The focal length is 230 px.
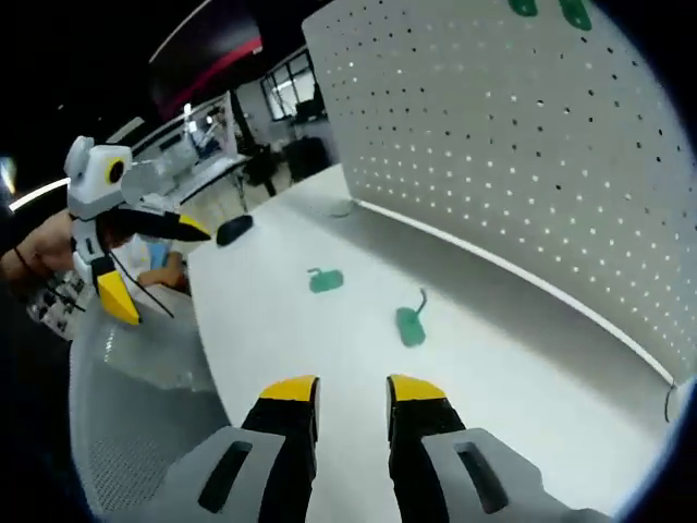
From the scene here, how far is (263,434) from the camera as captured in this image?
0.172ft

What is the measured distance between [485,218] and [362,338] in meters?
0.199

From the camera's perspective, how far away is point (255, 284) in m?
0.331

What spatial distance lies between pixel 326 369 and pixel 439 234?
0.239 m

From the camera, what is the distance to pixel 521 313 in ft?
0.666

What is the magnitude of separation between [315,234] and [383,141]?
0.632 feet

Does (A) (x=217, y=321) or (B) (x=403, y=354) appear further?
(A) (x=217, y=321)

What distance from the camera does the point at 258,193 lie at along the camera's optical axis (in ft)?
9.103

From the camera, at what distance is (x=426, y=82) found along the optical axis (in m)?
0.178

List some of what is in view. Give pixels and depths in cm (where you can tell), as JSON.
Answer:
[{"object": "flat green plate", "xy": [326, 281], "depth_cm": 29.1}, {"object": "grey mesh chair", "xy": [131, 436]}, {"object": "green hook assembly", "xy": [410, 324], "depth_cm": 22.4}, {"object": "white pegboard", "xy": [523, 153], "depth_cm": 15.4}]

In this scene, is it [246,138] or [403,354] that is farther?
[246,138]

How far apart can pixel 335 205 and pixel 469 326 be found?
34.4 cm

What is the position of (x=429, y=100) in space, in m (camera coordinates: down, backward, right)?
(-0.186, -0.194, 0.085)

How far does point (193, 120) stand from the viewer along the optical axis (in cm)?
374.1

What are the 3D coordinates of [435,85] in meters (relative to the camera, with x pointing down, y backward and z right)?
(-0.194, -0.174, 0.087)

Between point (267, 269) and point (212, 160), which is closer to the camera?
point (267, 269)

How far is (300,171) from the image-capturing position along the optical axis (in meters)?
2.517

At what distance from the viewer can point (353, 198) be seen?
0.443 metres
